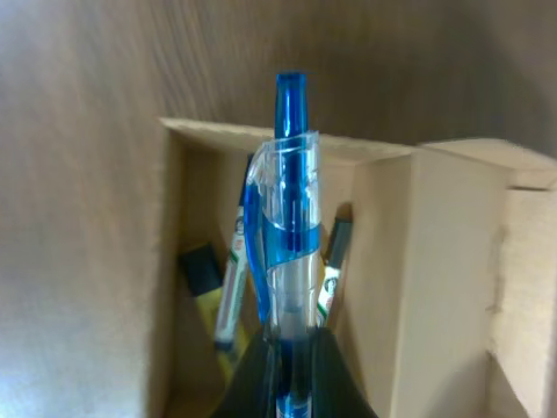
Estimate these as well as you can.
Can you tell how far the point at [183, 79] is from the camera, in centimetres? 27.8 cm.
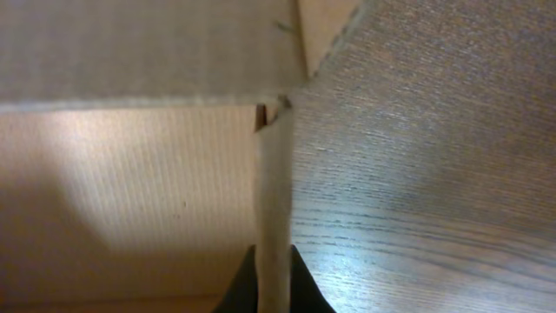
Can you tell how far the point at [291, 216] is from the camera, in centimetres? 15.4 cm.
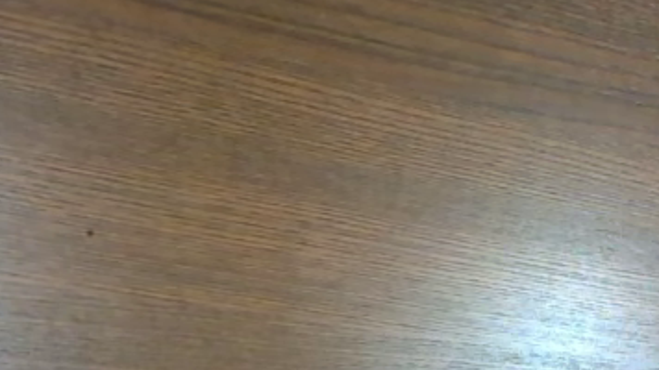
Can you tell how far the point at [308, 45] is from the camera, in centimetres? 20.4 cm.
